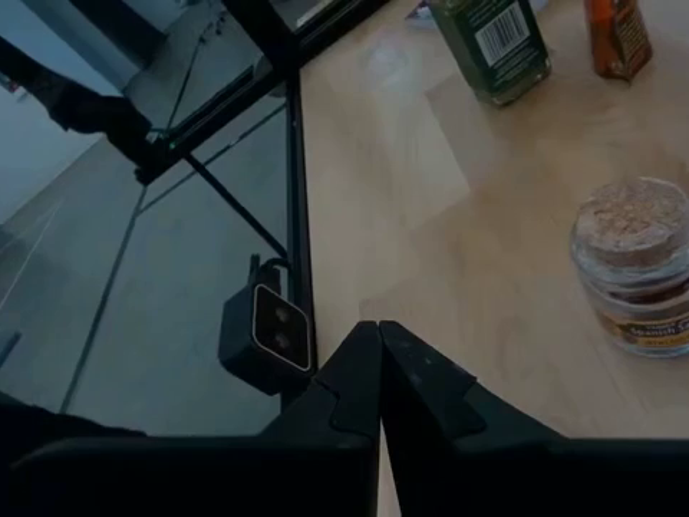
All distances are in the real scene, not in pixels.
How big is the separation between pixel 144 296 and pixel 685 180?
2.485 m

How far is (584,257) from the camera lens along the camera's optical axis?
0.153m

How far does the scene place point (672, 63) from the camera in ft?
0.812

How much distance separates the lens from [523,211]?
248 millimetres

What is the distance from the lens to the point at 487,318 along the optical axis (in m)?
0.223

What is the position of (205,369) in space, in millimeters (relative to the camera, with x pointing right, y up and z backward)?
(-513, -411, -1705)

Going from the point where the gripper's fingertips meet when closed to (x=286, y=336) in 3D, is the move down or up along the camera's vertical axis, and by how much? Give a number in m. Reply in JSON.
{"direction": "down", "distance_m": 0.024}

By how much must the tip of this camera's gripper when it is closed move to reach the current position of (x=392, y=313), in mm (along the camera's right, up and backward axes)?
(19, -12, -150)

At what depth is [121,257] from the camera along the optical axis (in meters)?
2.890

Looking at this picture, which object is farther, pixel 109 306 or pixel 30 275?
pixel 30 275

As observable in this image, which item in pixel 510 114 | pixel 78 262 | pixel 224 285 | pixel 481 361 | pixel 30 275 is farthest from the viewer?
pixel 30 275

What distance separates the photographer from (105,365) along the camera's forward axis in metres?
2.177

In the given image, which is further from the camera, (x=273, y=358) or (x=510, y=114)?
(x=510, y=114)

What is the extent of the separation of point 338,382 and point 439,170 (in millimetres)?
255

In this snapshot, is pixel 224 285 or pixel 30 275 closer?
pixel 224 285

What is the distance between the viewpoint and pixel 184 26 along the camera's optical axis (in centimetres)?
509.6

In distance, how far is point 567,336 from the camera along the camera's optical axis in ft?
0.641

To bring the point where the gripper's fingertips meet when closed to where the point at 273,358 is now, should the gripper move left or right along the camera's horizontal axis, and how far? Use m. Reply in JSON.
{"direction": "left", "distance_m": 0.044}

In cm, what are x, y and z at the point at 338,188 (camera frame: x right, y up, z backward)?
(-0.5, 5.5, -36.8)

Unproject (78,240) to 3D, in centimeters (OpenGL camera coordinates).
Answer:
(-213.6, 14.3, -366.1)

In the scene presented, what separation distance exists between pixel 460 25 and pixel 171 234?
8.571 feet

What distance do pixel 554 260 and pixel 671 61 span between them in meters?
0.132

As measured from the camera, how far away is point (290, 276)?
33.4cm

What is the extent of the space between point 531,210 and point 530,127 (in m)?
0.066

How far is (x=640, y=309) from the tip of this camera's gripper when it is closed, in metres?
0.098

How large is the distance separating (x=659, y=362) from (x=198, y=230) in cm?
247.6

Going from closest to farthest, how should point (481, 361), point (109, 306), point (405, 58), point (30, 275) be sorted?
point (481, 361) → point (405, 58) → point (109, 306) → point (30, 275)
